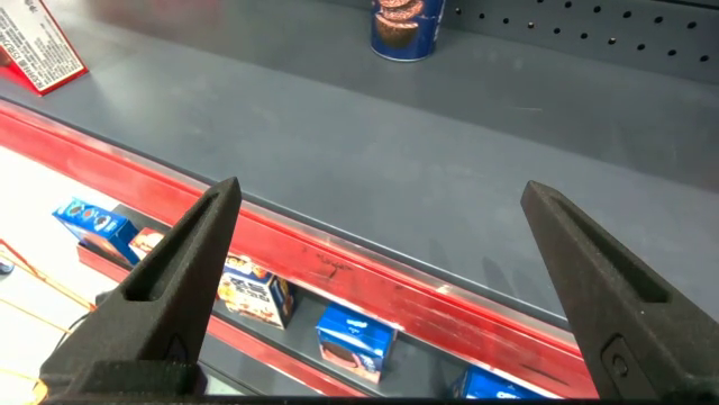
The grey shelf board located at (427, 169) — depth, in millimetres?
About 301 mm.
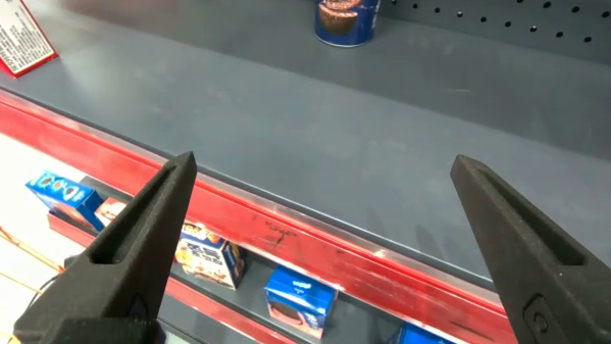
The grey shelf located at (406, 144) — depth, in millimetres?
About 303 mm.
